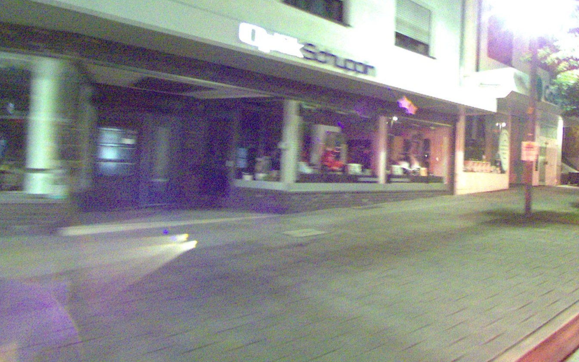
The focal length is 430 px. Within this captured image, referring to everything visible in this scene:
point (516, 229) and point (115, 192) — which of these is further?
point (115, 192)

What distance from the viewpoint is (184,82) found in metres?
8.70

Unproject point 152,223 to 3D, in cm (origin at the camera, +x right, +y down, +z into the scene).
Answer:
(-236, 70, 745)

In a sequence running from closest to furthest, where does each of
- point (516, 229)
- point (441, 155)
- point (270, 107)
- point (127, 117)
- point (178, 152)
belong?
point (516, 229) → point (127, 117) → point (178, 152) → point (441, 155) → point (270, 107)

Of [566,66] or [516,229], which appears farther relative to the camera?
[566,66]

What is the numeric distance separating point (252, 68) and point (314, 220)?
318 centimetres

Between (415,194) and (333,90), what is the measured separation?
14.6 ft

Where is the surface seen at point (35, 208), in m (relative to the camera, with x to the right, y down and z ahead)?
(-3.78, 0.39, 6.41)

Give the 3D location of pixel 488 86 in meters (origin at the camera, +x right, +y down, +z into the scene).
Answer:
(6.35, -2.90, 13.46)

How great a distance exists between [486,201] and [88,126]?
34.4 feet

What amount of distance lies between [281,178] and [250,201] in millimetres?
891

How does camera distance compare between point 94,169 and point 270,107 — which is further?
point 270,107

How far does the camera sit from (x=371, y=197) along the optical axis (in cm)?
1138

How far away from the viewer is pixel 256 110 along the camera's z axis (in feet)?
47.7

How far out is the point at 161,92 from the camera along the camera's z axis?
9916mm

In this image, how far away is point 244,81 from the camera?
28.0 feet

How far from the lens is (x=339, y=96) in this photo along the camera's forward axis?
1040cm

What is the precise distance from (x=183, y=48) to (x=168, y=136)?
3.33 m

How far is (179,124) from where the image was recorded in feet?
34.1

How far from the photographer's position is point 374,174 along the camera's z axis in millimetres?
11589

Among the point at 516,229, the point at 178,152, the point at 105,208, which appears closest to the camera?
the point at 516,229

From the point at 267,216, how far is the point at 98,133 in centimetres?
399

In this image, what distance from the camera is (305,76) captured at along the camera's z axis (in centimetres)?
912
